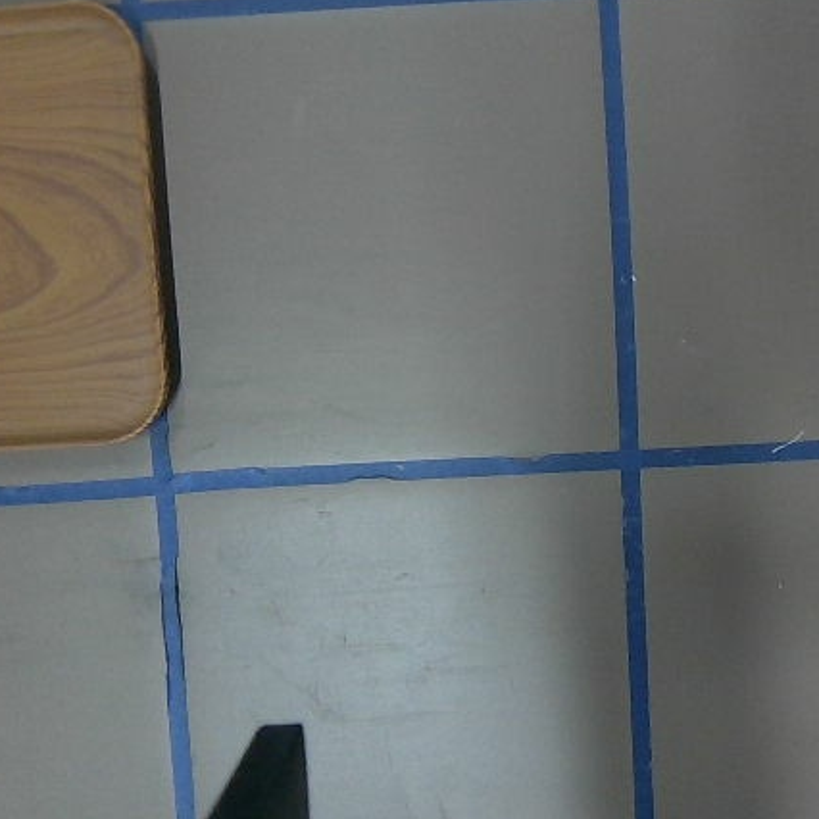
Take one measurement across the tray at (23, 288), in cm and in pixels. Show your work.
Actual size ≈ 22.1 cm
Endpoints: (8, 8), (32, 444)
Apparent size = sqrt((32 - 8)^2 + (444 - 8)^2) = 437 px
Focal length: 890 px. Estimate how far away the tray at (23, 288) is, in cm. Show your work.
Distance from the camera = focal length * actual size / apparent size = 890 * 22.1 / 437 = 45.0 cm
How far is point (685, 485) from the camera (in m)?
0.458
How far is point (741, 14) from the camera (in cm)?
44.5
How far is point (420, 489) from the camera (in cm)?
46.0
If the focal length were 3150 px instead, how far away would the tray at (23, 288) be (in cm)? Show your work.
Distance from the camera = focal length * actual size / apparent size = 3150 * 22.1 / 437 = 159.3 cm
